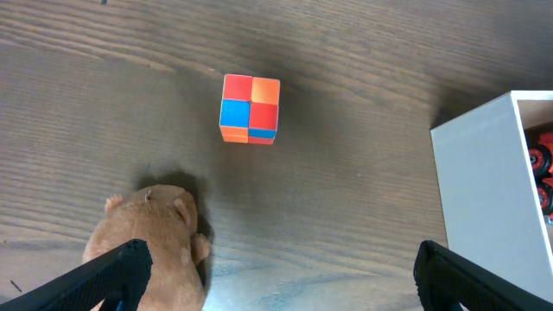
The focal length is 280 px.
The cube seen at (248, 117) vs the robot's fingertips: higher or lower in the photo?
higher
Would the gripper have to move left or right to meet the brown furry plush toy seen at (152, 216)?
left
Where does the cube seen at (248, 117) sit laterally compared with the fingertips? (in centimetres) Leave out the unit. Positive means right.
-2.6
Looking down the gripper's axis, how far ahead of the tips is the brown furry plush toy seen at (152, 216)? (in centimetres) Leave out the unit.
8.6
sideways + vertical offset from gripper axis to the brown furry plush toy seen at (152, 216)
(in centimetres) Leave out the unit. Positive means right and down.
-8.8, 5.2
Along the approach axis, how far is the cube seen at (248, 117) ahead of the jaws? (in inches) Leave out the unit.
6.3
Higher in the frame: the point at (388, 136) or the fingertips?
the point at (388, 136)
